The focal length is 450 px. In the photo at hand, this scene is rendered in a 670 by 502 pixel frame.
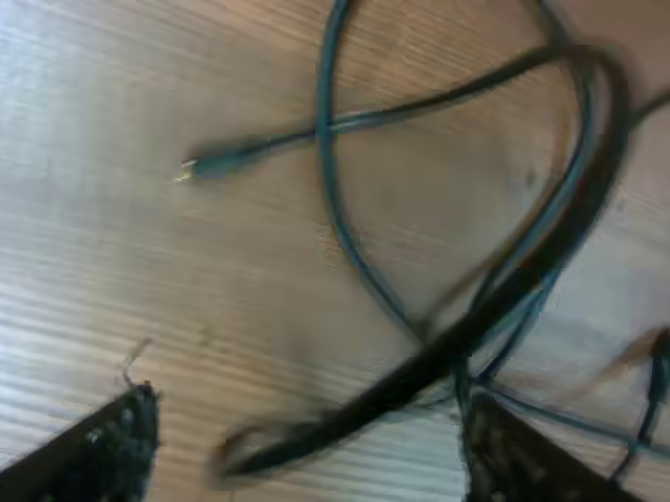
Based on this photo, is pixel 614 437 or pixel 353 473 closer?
pixel 353 473

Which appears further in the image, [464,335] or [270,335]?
[464,335]

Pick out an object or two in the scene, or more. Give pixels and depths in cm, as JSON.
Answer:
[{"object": "wooden table", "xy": [35, 239], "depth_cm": 17.1}]

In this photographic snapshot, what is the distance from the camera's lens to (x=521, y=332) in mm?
240

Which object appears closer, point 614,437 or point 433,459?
point 433,459

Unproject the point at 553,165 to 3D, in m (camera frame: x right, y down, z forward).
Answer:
(0.106, -0.042, 0.223)

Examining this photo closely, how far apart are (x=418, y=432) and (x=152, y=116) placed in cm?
19.8

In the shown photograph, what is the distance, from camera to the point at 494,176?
8.51 inches

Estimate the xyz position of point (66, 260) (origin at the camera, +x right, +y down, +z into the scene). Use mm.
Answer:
(-108, 4, 176)

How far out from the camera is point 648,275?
0.254 metres

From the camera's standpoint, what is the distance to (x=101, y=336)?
0.186m

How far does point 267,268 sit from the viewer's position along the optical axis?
0.198m

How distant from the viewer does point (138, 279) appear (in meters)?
0.185

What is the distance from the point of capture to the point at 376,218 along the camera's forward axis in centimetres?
20.6

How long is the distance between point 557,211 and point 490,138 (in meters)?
0.054

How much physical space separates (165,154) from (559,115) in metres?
0.180

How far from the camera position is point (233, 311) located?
19.8 centimetres

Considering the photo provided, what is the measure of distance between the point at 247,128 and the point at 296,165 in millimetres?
25
